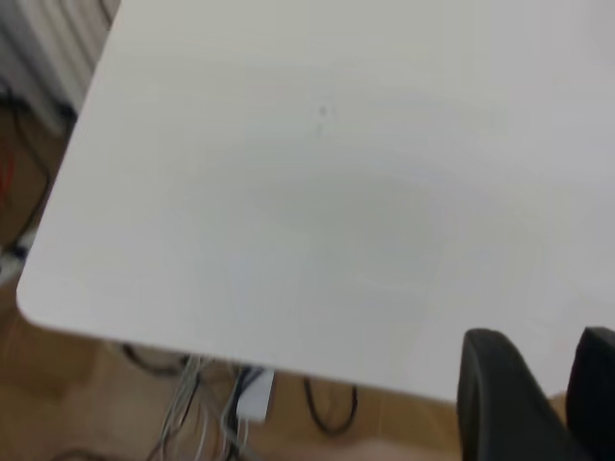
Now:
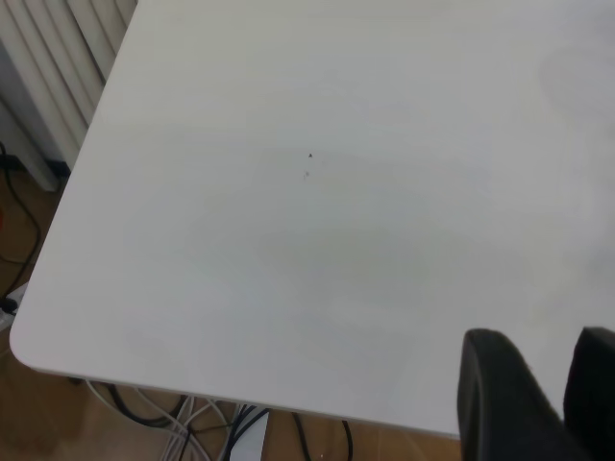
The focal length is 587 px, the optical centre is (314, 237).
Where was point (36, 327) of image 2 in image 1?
[42, 282]
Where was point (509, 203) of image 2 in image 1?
[528, 167]
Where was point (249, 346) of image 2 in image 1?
[256, 307]
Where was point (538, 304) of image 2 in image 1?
[552, 274]
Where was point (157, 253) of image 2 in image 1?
[164, 210]
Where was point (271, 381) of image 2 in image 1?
[277, 343]
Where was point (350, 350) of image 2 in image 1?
[357, 314]
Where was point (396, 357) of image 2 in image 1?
[404, 323]
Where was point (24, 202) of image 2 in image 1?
[33, 148]
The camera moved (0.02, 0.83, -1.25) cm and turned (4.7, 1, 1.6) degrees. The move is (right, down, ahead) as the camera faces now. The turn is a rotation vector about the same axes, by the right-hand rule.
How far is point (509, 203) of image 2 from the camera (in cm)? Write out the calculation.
Match in image 1: (528, 167)
Lens distortion: small
With the camera's turn undone = (528, 167) rotated by (-4.7, -1, -1.6) degrees = (514, 210)
Disparity in y = 210 - 203 = 7 px, too small to triangulate
Depth ~ 53.8 cm
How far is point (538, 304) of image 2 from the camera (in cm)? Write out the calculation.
Match in image 1: (552, 274)
Lens distortion: small
With the camera's turn undone = (552, 274) rotated by (-4.7, -1, -1.6) degrees = (544, 316)
Disparity in y = 316 - 304 = 12 px
Pixels from centre = 316 - 237 = 79 px
Depth = (focal length * move down - pixels from centre * move ahead) / disparity = (587 * 0.83 - 79 * (-1.25)) / 12 = (487.21 - (-98.75)) / 12 = 585.96 / 12 = 48.8 cm
